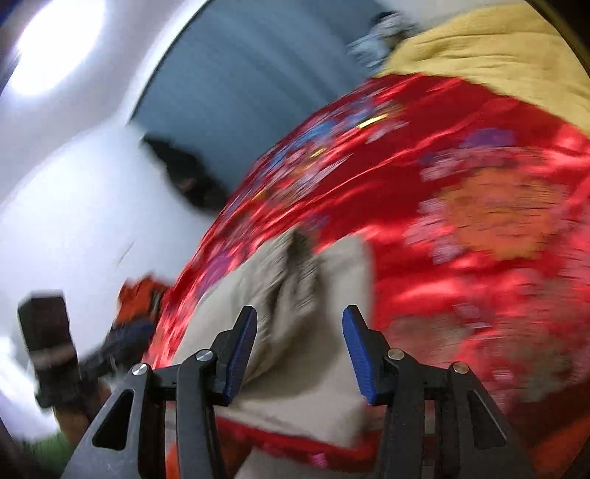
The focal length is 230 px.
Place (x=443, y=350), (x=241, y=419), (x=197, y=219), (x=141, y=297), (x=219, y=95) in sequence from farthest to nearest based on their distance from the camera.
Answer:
(x=197, y=219)
(x=219, y=95)
(x=141, y=297)
(x=241, y=419)
(x=443, y=350)

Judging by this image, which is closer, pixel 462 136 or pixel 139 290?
pixel 462 136

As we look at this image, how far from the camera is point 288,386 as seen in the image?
177mm

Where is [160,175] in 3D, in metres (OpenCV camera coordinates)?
(-1.749, -0.975, 2.368)

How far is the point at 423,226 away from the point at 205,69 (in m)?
2.792

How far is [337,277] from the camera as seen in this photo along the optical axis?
23.1 centimetres

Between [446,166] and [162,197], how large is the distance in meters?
2.830

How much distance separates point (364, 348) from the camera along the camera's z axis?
0.261ft

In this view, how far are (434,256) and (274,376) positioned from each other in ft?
0.601

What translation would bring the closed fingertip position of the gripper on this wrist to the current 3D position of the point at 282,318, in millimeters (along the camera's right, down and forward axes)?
(-16, 23, 71)

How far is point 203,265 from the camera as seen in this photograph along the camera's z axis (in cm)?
70.2

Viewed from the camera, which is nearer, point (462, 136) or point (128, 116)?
point (462, 136)

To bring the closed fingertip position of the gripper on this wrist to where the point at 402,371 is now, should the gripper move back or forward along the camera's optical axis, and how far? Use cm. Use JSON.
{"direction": "back", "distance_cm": 6.5}

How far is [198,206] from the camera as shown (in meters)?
2.575

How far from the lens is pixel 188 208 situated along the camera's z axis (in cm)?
257.0

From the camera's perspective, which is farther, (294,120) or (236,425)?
(294,120)

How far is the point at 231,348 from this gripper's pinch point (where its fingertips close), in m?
0.056

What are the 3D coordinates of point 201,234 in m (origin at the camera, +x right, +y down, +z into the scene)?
(-1.193, -0.218, 2.615)

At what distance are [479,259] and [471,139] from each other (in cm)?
18.6

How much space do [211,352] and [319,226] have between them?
290 millimetres

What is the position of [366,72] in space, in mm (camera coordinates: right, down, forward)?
(668, -1759, 1631)

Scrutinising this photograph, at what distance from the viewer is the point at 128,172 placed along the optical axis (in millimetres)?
2014

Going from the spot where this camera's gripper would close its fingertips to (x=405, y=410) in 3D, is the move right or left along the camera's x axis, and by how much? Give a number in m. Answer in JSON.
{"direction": "right", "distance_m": 0.030}

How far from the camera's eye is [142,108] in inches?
78.80

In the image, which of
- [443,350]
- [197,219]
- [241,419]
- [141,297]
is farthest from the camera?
[197,219]

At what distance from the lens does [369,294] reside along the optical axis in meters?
0.196

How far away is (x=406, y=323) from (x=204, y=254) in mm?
680
